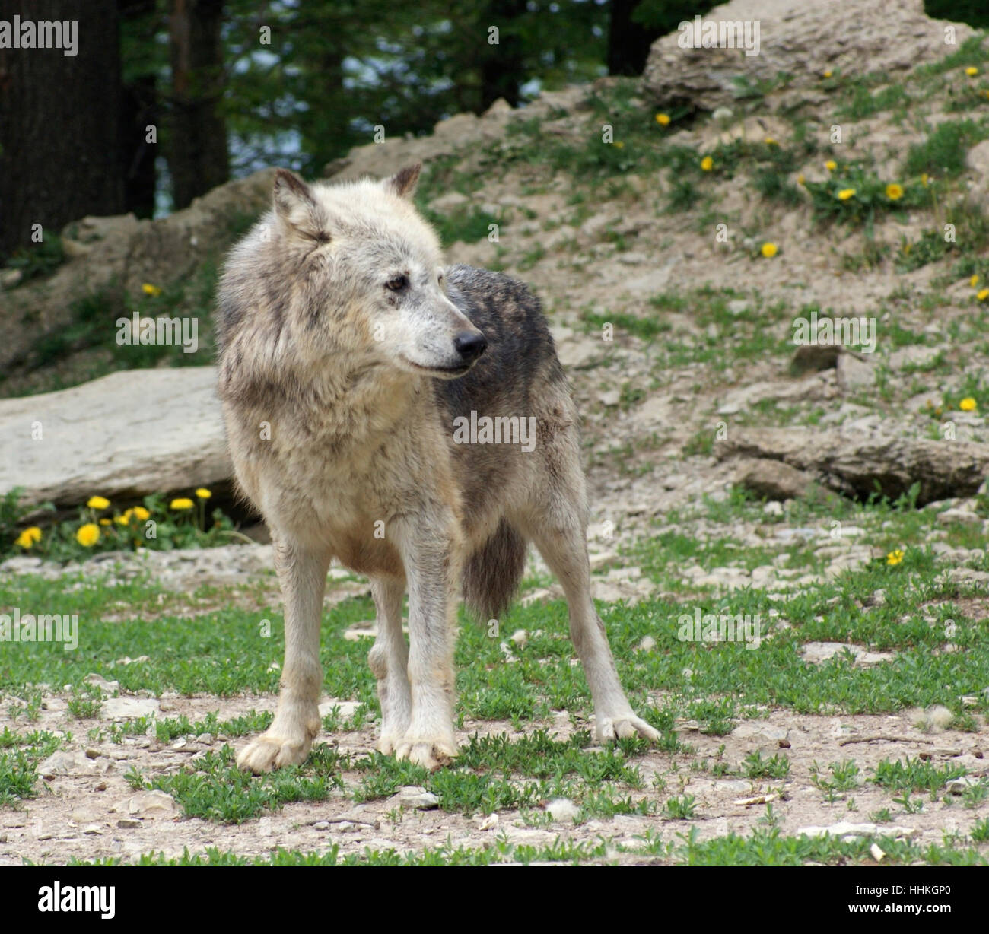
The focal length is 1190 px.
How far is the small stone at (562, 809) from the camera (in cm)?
416.4
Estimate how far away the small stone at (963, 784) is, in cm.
426.6
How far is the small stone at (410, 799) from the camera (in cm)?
436.7
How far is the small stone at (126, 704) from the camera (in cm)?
587.1
